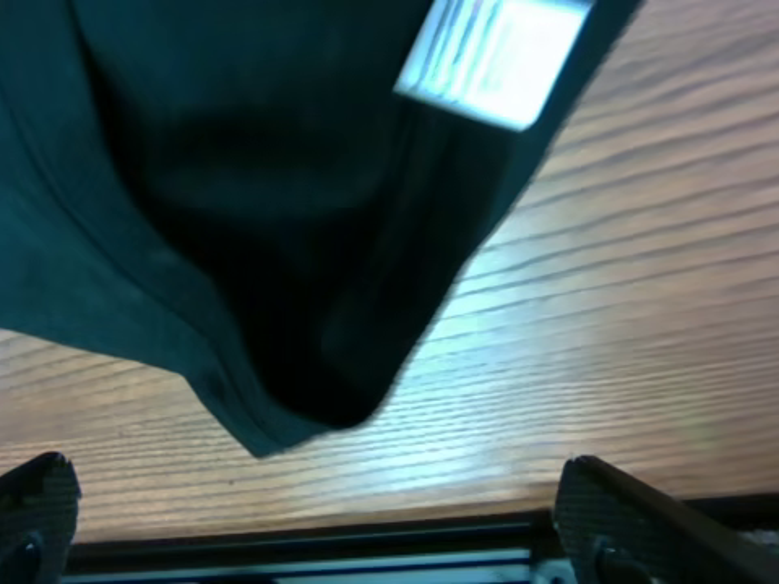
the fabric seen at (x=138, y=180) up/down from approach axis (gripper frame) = Up 30 mm.
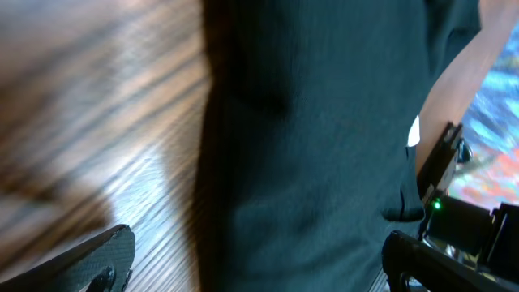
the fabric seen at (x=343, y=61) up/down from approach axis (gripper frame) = Up 55 mm.
